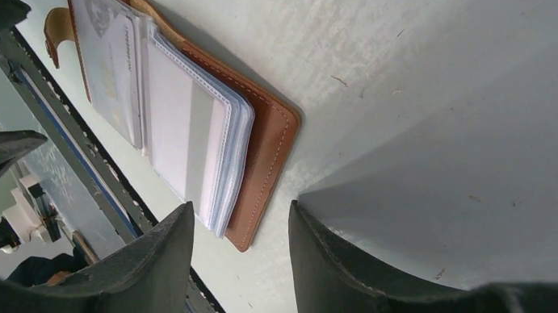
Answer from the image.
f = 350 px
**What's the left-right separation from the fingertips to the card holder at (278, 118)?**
Around 1.4 cm to the right.

